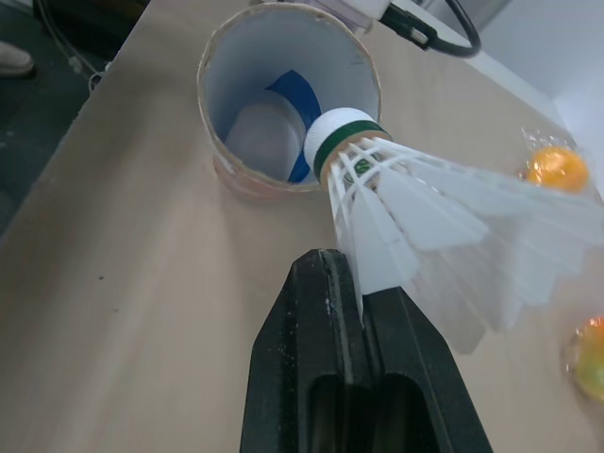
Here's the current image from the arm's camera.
Prompt: Could you check if the surface at (176,18) is closer to the camera than 10 centimetres? Reply YES or NO.
Response: NO

Prompt: Could you check if the surface at (437,348) is closer to the camera than 20 centimetres? Reply YES or NO.
Response: YES

Prompt: Could you check if the surface at (140,411) is closer to the camera than 10 centimetres? Reply YES or NO.
Response: NO

